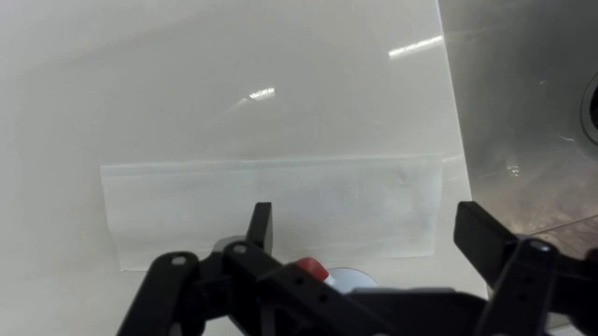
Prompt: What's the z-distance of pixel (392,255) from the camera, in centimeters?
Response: about 25.7 centimeters

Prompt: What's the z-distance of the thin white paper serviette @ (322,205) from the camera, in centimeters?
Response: about 24.4 centimeters

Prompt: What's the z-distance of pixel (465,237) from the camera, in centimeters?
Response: about 15.1 centimeters

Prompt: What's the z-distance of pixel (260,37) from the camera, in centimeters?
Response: about 21.2 centimeters

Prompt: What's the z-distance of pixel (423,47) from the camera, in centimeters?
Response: about 21.5 centimeters

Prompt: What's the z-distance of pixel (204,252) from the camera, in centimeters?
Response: about 25.2 centimeters

